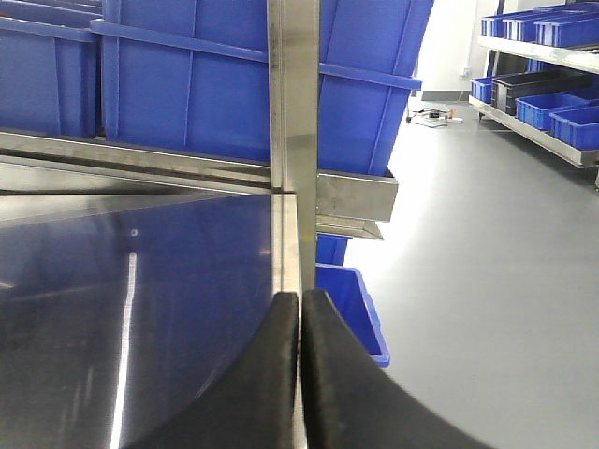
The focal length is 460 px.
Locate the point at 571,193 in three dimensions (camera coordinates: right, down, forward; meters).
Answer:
(1.593, -0.098, 2.738)

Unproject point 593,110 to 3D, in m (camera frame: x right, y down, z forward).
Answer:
(1.857, -0.626, 2.946)

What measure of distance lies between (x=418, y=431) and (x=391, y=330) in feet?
5.30

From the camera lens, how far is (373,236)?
30.48 inches

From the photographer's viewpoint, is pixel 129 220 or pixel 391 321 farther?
pixel 391 321

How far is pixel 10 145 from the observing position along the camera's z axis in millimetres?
663

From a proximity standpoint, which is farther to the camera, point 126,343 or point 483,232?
point 483,232

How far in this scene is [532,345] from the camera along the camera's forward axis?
5.009 feet

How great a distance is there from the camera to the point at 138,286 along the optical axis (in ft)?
1.40

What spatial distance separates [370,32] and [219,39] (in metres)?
0.21

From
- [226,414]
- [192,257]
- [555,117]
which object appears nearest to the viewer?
[226,414]

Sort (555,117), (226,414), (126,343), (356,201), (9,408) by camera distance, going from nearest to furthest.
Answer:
(226,414) → (9,408) → (126,343) → (356,201) → (555,117)

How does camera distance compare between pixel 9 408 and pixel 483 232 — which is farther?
pixel 483 232

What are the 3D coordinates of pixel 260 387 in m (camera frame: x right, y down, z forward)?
(-0.006, 0.028, 0.074)

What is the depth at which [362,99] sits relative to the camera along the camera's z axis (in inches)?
27.63

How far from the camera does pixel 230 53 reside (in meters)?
0.65

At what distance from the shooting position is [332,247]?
140.2 cm

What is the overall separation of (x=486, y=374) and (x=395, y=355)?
26.9 centimetres

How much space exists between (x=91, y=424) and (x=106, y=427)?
10 millimetres

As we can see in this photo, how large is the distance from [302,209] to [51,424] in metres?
0.43

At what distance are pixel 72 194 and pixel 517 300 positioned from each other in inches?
64.15

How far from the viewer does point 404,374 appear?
140.7 cm

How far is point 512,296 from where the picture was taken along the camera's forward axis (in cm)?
178.6
